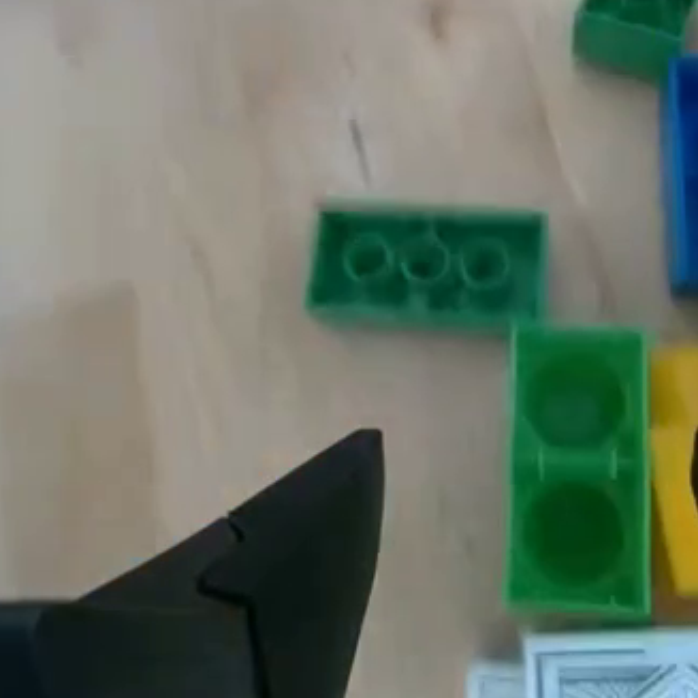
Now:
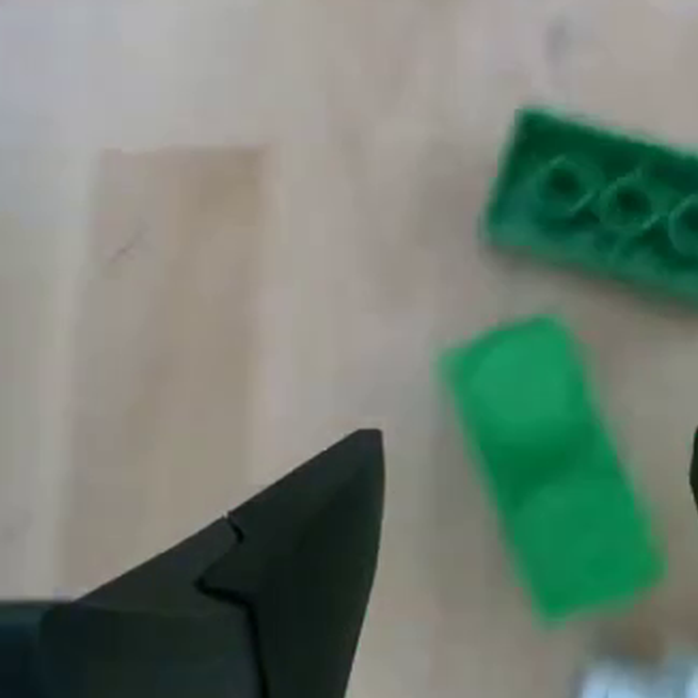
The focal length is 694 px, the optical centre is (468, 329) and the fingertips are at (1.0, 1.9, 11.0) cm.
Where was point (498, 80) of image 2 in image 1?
[308, 179]
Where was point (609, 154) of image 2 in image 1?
[402, 225]
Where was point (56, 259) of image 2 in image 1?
out of view
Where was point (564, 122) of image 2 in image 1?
[357, 208]
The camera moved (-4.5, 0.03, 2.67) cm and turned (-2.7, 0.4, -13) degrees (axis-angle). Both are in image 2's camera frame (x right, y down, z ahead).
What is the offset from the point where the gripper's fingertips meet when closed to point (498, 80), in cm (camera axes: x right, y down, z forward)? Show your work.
Same point in image 1: (308, 179)
Lens distortion: small
Without the rotation = (308, 179) rotated by (2.7, -0.4, 13) degrees = (343, 111)
Shift in x = 343 − 498 = -155 px
Pixels from centre = 343 − 468 = -125 px
Depth = (focal length × move right − pixels from centre × move ahead) / shift = (694 × (-4.5) − (-125) × 2.67) / (-155) = (-3123 − (-333.75)) / (-155) = -2789.25 / (-155) = 18.0 cm
Right of the camera = (x − centre x) × depth / focal length = (498 − 468) × 18.0 / 694 = 0.8 cm
Down from the camera = (y − centre y) × depth / focal length = (80 − 329) × 18.0 / 694 = -6.5 cm
Offset = (right, down, depth) − fingertips = (0.8, -6.5, 18.0) − (1.0, 1.9, 11.0) = (-0.2, -8.4, 7.0) cm
If I closed now, would that point be between the fingertips? no
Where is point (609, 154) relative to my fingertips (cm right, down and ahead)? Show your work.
Same point in image 1: (402, 225)
Lens distortion: small
Without the rotation = (402, 225) rotated by (2.7, -0.4, 13) degrees = (426, 179)
Shift in x = 426 − 609 = -183 px
Pixels from centre = 426 − 468 = -42 px
Depth = (focal length × move right − pixels from centre × move ahead) / shift = (694 × (-4.5) − (-42) × 2.67) / (-183) = (-3123 − (-112.14)) / (-183) = -3010.86 / (-183) = 16.5 cm
Right of the camera = (x − centre x) × depth / focal length = (609 − 468) × 16.5 / 694 = 3.4 cm
Down from the camera = (y − centre y) × depth / focal length = (154 − 329) × 16.5 / 694 = -4.2 cm
Offset = (right, down, depth) − fingertips = (3.4, -4.2, 16.5) − (1.0, 1.9, 11.0) = (2.4, -6.1, 5.5) cm
If I closed now, would that point be between the fingertips? no
